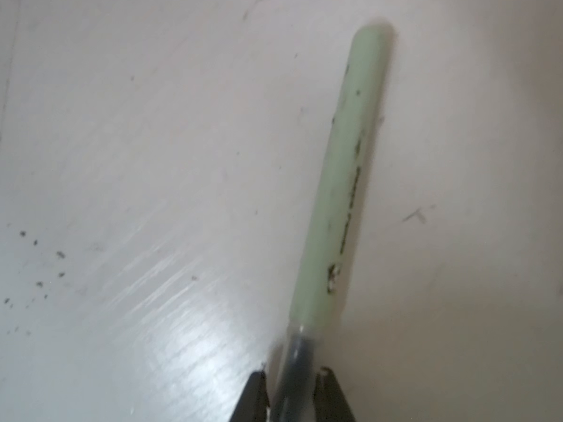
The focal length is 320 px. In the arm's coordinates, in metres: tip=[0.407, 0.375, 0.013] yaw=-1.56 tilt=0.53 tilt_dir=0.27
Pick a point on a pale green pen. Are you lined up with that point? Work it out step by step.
Pale green pen: at (345, 178)
Where the gripper would land: (287, 391)
Offset right in the image: about 0.017 m
Offset up in the image: about 0.059 m
Image right, in the arm's axes = (cos(yaw), sin(yaw)) = (cos(-1.56), sin(-1.56)) = (0.011, -1.000)
Image up, in the arm's axes = (-sin(yaw), cos(yaw)) = (1.000, 0.011)
Move = offset right * image right + offset up * image up = 0.017 * (0.011, -1.000) + 0.059 * (1.000, 0.011) = (0.059, -0.016) m
Goal = tip + move = (0.407, 0.375) + (0.059, -0.016) = (0.466, 0.359) m
Length of the move = sqrt(0.059^2 + (-0.016)^2) = 0.061 m
Lined up (within 0.02 m)? 0.061 >= 0.02, so no
